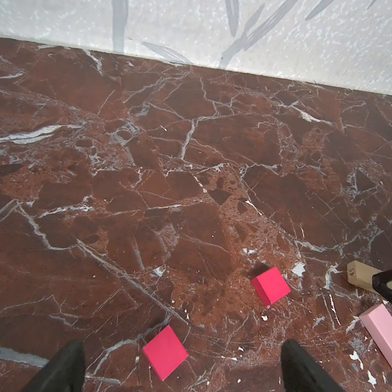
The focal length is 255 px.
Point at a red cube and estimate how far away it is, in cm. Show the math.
Location: (165, 352)
Edges: (150, 362), (180, 342)
Size in the image = sqrt((180 - 150)^2 + (362 - 342)^2) = 36 px
True size: about 3.0 cm
Depth = focal length * true size / size in the image = 255 * 3.0 / 36 = 21.2 cm
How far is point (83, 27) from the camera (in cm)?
42.8
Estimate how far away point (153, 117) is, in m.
0.383
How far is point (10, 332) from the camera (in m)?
0.219
